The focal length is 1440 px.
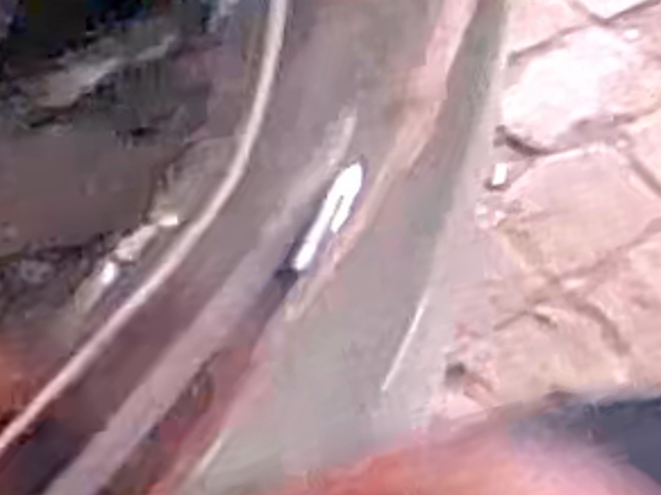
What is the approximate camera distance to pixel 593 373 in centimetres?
107.4

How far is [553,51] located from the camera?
131.3 cm

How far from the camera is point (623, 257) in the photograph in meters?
1.148

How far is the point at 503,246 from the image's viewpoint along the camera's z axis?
1.147 meters

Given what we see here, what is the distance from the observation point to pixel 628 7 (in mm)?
1325

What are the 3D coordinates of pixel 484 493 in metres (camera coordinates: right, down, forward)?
(0.021, 0.034, 0.196)

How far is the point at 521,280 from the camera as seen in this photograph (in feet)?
3.716

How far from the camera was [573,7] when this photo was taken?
52.51 inches

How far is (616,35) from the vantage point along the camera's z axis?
1.314m

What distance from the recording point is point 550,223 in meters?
1.168
